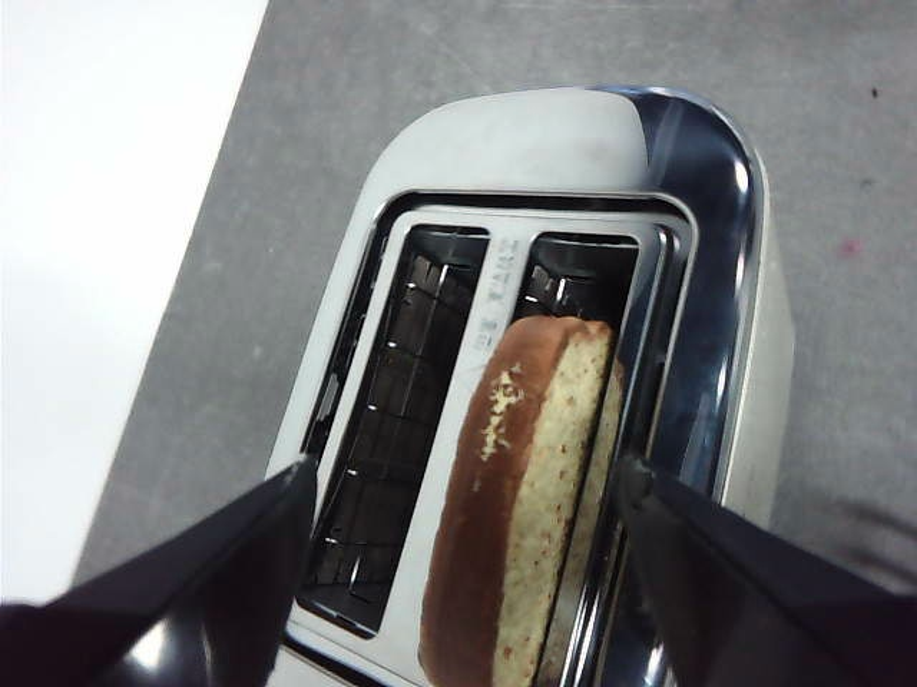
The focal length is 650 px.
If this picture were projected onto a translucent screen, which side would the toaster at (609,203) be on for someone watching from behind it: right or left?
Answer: Left.
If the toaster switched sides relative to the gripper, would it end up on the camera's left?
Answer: Yes.
